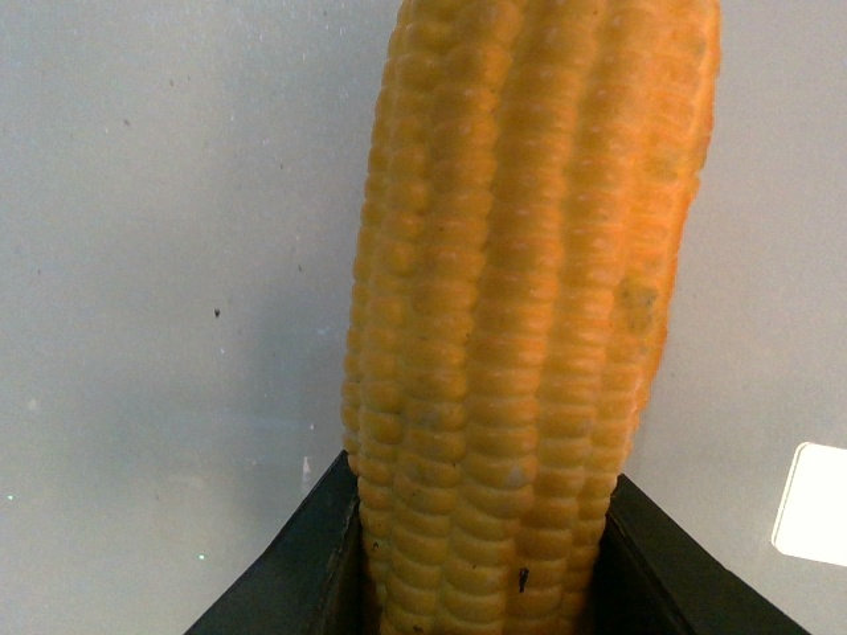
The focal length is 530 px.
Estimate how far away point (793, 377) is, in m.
0.115
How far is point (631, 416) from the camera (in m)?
0.067
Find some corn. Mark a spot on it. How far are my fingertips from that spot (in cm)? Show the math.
Where the fingertips would meet: at (465, 442), depth ≈ 10.0 cm
Corn: at (543, 128), depth ≈ 5.9 cm
Ahead = object depth - fingertip depth = 5.9 - 10.0 = -4.1 cm
Right of the fingertips ≈ 0.5 cm
Down from the fingertips ≈ -4.4 cm
Straight-line distance = √(ahead² + right² + down²) = √((-4.1)² + 0.5² + (-4.4)²) = 6.0 cm
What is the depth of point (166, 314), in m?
0.116
